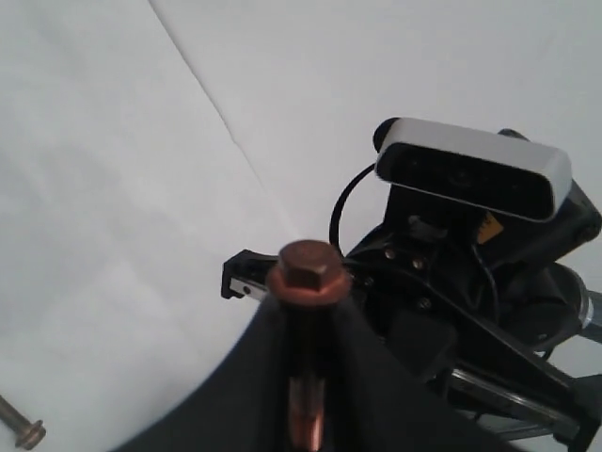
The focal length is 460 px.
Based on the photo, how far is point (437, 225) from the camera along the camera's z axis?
0.759 feet

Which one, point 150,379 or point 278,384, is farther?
point 150,379

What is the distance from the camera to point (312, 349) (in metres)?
0.104

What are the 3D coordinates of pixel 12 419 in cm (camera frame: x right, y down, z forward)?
(-18.7, 13.8, 30.3)

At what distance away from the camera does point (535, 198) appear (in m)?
0.186

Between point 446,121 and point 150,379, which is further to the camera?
point 446,121

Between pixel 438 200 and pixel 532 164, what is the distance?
0.050 metres

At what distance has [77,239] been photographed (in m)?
0.422

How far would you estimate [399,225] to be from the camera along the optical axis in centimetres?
23.9

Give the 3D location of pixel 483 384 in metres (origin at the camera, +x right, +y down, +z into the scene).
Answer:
(0.075, 0.074, 0.194)

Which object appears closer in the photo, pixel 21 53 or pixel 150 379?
pixel 150 379

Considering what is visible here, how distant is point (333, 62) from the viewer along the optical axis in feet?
2.266

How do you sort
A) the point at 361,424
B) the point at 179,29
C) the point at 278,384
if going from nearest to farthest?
the point at 361,424, the point at 278,384, the point at 179,29

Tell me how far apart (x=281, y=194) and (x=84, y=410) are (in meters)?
0.485

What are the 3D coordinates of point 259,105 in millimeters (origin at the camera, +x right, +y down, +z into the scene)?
(-69, -161, 746)

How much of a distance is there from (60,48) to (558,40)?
607 millimetres

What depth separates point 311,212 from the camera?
0.783 metres

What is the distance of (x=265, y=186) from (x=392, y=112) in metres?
0.244

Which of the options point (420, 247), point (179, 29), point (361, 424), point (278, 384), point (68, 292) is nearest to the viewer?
point (361, 424)

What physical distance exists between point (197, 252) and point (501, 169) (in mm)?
428

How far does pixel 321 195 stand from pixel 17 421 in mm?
536

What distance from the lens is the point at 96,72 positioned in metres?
0.555

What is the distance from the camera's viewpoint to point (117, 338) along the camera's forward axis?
16.04 inches
